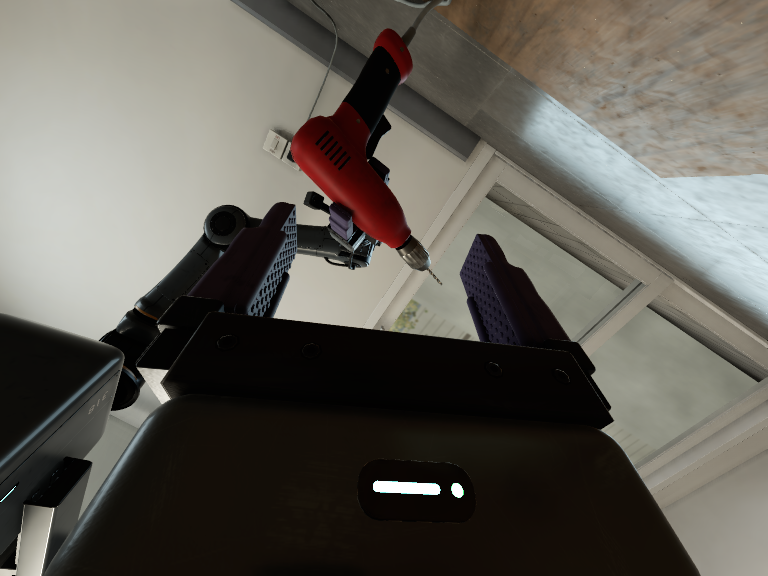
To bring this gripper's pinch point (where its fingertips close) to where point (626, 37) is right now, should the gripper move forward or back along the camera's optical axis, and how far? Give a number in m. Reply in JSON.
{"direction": "forward", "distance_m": 0.180}

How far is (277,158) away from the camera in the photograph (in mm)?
1195

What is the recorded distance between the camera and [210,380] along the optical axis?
0.172ft

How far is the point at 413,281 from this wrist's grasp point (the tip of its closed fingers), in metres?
1.194

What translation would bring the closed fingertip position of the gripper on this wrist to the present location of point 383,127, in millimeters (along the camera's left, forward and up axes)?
(1, 184, 171)

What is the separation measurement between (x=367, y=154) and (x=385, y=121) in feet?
0.149

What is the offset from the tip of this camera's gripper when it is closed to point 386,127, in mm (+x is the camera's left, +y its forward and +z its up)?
(-2, 185, 172)

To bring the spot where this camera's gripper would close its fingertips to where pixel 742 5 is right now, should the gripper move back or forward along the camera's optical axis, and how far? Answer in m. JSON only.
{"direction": "forward", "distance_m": 0.089}

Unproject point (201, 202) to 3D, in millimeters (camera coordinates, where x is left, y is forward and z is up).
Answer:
(864, 1299, 405)

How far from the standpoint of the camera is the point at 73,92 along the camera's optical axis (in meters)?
1.189

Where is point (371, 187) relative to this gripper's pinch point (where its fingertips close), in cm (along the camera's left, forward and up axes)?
(1.5, 17.0, 9.2)

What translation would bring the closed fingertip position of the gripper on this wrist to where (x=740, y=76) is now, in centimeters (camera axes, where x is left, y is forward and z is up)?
(-38.1, 14.3, 20.1)

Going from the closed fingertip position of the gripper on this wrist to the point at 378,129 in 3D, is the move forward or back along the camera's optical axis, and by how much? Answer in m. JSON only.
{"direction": "forward", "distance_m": 0.182}

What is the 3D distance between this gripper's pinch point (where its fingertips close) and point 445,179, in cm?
112.0

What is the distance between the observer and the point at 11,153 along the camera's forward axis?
1315mm

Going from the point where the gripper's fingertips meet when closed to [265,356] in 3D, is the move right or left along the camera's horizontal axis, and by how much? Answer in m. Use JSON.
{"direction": "left", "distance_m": 0.026}

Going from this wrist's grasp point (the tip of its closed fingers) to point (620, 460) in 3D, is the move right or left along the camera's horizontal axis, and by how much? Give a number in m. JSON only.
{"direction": "right", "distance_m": 0.045}

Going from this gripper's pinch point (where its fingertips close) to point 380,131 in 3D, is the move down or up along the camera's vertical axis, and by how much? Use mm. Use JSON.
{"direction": "up", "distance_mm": 165}
